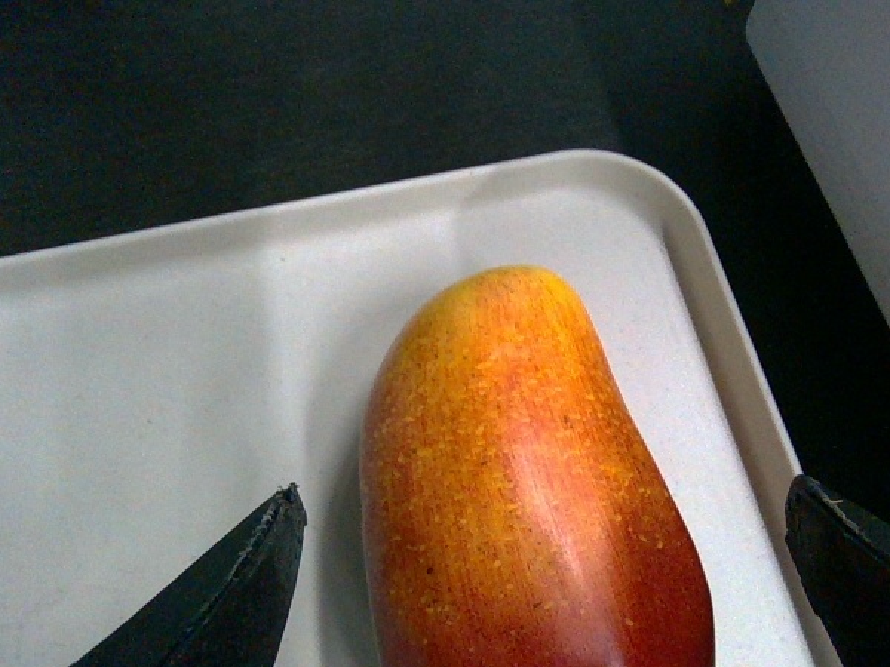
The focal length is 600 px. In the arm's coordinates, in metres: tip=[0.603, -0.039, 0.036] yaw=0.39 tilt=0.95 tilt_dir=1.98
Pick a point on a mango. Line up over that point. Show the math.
Mango: pixel (534, 489)
Spot straight below the gripper: (542, 502)
Offset right in the image ≈ -0.001 m
Offset up in the image ≈ 0.001 m
Image right, in the arm's axes = (cos(yaw), sin(yaw)) = (cos(0.39), sin(0.39)) = (0.925, 0.380)
Image up, in the arm's axes = (-sin(yaw), cos(yaw)) = (-0.380, 0.925)
Move = offset right * image right + offset up * image up = -0.001 * (0.925, 0.380) + 0.001 * (-0.380, 0.925) = (-0.001, 0.001) m
Target = tip + move = (0.603, -0.039) + (-0.001, 0.001) = (0.602, -0.038) m
Distance to move = sqrt((-0.001)^2 + 0.001^2) = 0.001 m
Already lined up (within 0.02 m)? 0.001 < 0.02, so yes
